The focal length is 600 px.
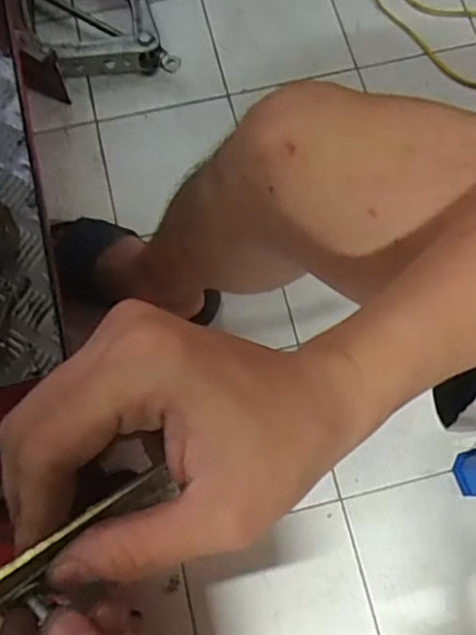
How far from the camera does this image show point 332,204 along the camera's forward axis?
0.305 m

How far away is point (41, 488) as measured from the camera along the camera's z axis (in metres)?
0.176

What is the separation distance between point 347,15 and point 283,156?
743mm

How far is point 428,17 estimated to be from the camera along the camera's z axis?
926mm

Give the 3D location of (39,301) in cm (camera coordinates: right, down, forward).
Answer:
(-19.6, -1.5, 60.9)

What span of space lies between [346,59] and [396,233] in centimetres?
70.8

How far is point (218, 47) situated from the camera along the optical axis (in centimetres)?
90.7

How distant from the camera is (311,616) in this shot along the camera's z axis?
678mm

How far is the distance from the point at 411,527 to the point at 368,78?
2.138 ft

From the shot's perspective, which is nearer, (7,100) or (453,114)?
(453,114)

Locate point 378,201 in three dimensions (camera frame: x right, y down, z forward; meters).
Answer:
(0.070, -0.058, 0.300)

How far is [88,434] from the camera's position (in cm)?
17.7

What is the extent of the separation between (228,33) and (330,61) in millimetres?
158

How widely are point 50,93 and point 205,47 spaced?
9.10 inches

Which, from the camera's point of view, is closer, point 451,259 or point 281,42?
point 451,259

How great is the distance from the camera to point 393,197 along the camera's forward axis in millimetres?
299

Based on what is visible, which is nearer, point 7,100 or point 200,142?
point 7,100

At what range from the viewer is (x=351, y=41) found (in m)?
0.926

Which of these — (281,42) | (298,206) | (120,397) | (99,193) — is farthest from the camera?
(281,42)

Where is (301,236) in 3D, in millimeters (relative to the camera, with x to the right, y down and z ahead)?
(34, -44, 325)

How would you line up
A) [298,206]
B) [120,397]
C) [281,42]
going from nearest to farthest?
1. [120,397]
2. [298,206]
3. [281,42]

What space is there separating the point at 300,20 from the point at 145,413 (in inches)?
35.69

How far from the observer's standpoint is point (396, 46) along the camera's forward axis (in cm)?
91.2
